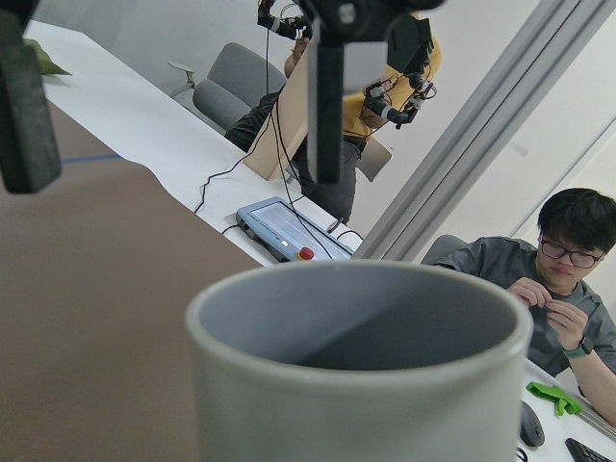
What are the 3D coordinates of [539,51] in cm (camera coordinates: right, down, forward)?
(23.4, -18.1, 45.2)

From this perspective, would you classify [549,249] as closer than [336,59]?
No

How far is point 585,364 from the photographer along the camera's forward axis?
1.12 m

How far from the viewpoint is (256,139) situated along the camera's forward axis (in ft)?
4.08

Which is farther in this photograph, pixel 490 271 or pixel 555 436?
pixel 490 271

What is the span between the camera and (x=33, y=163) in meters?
0.17

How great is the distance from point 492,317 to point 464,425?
0.142ft

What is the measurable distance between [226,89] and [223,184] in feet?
5.06

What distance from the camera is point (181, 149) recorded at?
1.10m

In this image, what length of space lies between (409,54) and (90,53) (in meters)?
0.93

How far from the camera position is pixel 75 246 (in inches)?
17.92

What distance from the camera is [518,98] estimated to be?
1.530 ft

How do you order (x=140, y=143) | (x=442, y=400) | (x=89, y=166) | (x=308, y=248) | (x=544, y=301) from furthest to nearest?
(x=544, y=301), (x=140, y=143), (x=308, y=248), (x=89, y=166), (x=442, y=400)

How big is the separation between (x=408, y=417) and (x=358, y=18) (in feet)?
0.59

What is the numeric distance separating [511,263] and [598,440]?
19.24 inches

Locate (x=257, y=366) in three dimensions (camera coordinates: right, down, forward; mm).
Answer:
(-10, 27, 88)

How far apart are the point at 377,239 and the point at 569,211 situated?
88.2 centimetres

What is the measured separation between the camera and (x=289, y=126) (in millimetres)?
1205

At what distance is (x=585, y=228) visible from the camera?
3.767 ft

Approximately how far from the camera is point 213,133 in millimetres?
1337

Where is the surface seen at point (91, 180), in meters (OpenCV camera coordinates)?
(-0.279, -0.063, 0.571)

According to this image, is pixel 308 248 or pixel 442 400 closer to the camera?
pixel 442 400

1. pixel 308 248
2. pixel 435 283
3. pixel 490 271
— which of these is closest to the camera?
pixel 435 283
